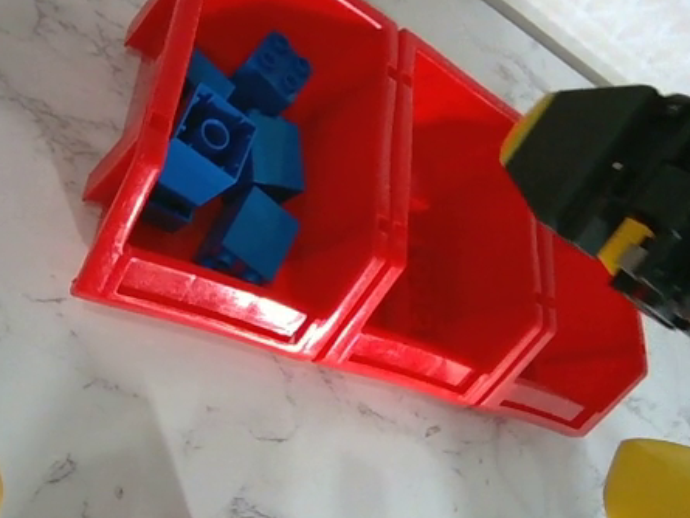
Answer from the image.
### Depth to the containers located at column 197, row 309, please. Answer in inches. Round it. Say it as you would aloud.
ten inches

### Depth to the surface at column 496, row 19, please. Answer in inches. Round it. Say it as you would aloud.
twenty-three inches

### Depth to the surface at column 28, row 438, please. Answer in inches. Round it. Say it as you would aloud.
nine inches

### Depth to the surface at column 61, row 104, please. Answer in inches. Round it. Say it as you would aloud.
eleven inches

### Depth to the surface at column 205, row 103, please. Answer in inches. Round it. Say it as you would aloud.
ten inches

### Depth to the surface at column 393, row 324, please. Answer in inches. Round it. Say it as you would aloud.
fifteen inches

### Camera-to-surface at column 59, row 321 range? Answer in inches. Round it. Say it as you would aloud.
ten inches

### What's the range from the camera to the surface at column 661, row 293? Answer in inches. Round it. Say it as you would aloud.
nine inches

